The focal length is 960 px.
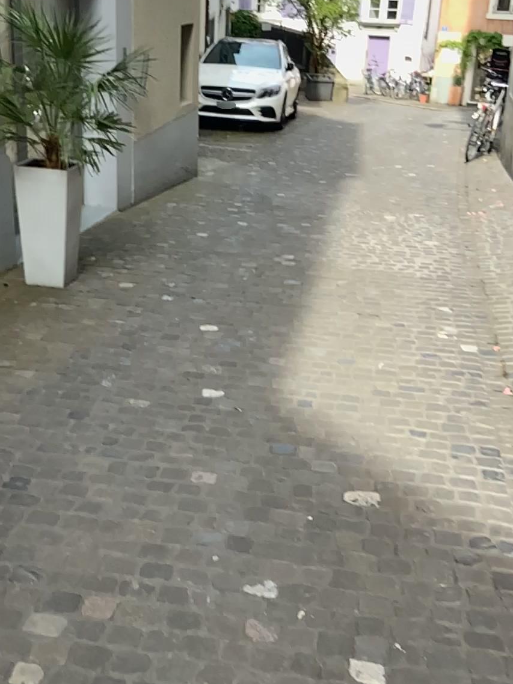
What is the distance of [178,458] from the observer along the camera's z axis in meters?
3.59

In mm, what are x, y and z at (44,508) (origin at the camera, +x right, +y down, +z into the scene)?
(-699, 548, 3147)

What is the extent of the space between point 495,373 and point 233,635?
250cm

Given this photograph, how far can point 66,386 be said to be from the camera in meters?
4.18

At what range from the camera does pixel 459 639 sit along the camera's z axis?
2.67m

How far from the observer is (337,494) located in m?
3.42

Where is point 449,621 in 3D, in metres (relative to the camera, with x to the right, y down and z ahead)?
(0.54, 0.78, 2.74)

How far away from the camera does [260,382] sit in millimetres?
4404

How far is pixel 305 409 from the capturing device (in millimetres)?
4142

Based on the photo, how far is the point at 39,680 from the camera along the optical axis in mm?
2355

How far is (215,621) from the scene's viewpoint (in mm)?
2651

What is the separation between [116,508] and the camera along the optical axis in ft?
10.5

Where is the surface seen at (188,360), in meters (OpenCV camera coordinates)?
(-0.33, 0.09, 4.62)
